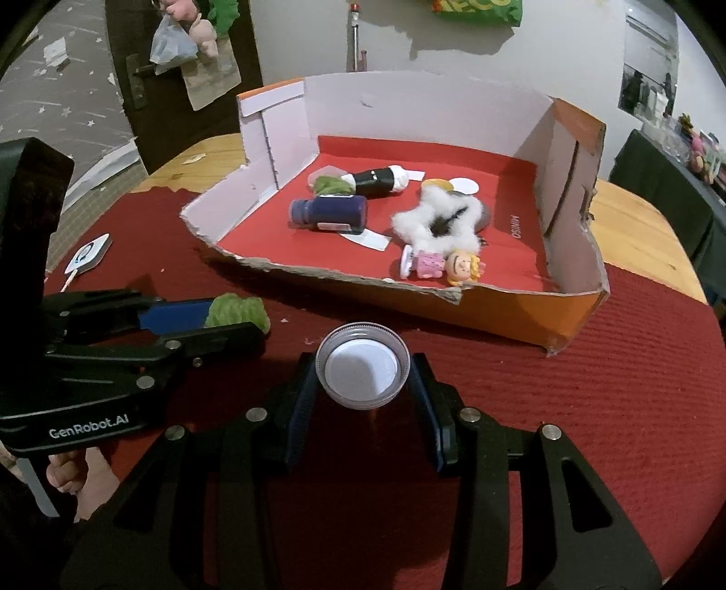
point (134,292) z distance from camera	13.2 centimeters
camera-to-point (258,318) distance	13.8 centimeters
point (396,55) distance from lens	101.0 centimeters
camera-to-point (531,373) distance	13.3 centimeters
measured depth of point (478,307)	11.6 centimeters
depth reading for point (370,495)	10.4 centimeters
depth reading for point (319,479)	11.0 centimeters
